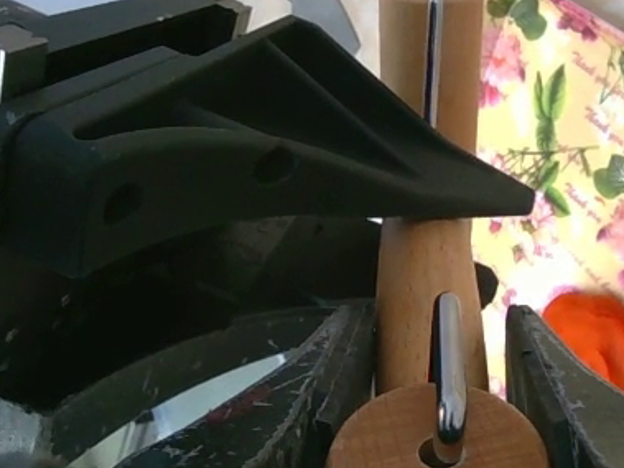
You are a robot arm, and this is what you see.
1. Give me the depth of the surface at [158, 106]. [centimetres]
13.1cm
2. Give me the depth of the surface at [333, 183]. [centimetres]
14.9cm
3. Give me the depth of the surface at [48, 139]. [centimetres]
10.9cm
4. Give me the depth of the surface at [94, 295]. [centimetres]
15.5cm
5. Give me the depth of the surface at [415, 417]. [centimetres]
8.7cm
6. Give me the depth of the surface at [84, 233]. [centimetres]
11.2cm
